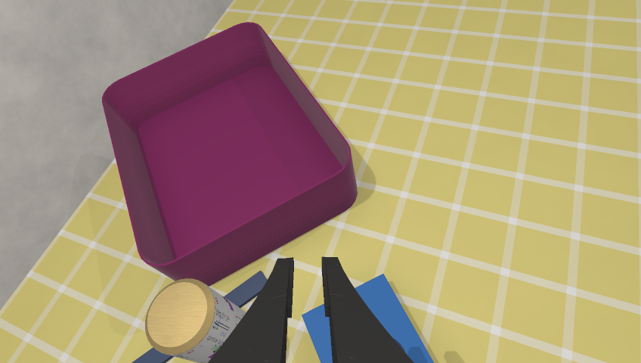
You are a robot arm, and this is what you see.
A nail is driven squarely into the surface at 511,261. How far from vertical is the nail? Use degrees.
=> 0
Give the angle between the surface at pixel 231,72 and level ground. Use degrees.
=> 89
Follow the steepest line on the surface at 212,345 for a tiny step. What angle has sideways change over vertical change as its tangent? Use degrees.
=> 0
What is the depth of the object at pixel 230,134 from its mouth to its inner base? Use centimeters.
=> 7.7
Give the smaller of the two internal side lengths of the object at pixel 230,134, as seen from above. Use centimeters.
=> 23.0
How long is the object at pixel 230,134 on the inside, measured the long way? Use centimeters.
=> 29.7
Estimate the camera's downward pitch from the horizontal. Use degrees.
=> 57
